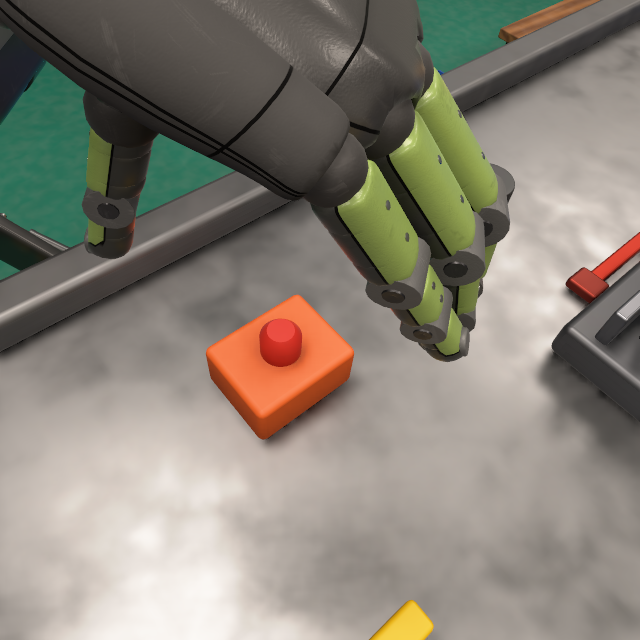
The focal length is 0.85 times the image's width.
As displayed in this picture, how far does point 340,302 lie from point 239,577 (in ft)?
0.87

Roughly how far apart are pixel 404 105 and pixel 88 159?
0.10m

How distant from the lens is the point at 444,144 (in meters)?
0.14

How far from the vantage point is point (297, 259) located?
578 mm

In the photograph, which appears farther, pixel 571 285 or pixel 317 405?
pixel 571 285

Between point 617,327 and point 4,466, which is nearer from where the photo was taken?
point 4,466

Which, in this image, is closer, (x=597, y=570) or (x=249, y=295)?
(x=597, y=570)

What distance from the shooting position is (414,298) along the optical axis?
13.1 cm

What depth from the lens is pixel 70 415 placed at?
0.46 m

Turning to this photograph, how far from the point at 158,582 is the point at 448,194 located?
0.37 metres

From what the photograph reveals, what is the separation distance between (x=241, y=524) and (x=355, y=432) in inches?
4.67

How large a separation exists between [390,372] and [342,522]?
142 millimetres

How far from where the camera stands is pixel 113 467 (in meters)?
0.44

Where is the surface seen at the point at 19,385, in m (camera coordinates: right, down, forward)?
(-0.259, 0.056, 0.476)

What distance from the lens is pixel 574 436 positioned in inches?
18.89

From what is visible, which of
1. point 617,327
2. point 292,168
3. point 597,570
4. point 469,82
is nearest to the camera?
point 292,168

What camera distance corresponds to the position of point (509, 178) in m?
0.56

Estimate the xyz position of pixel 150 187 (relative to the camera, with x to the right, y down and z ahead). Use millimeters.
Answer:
(-571, -447, 1864)

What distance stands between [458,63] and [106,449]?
2465 mm

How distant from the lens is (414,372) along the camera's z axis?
0.51m

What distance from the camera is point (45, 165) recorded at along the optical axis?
1895 mm

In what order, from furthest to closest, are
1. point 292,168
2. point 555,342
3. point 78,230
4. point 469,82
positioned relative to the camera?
point 78,230, point 469,82, point 555,342, point 292,168

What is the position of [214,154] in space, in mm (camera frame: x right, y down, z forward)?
(-19, -30, 101)
